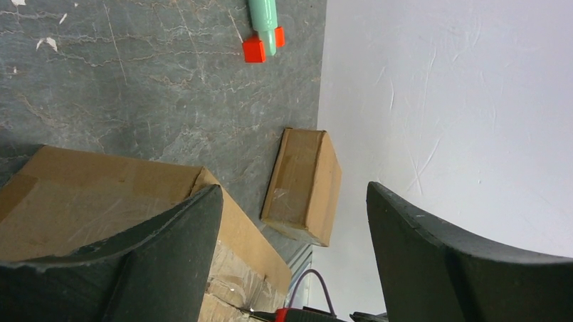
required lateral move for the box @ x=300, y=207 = Right
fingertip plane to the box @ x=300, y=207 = 6.0 in
